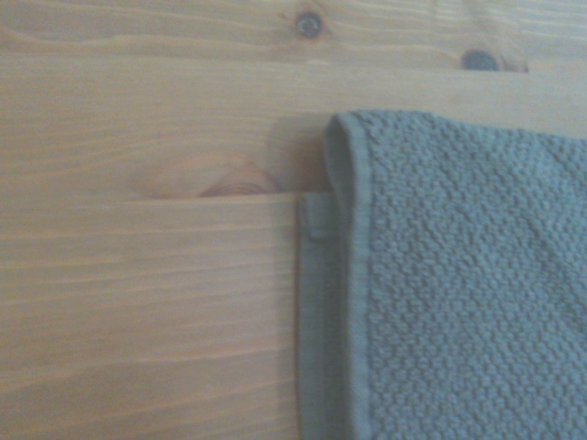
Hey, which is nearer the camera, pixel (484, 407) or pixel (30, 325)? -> pixel (30, 325)
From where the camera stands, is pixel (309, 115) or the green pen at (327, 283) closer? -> I can't spot any green pen.
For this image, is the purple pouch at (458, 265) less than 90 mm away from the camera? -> I don't see any purple pouch in this image.
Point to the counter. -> (137, 276)
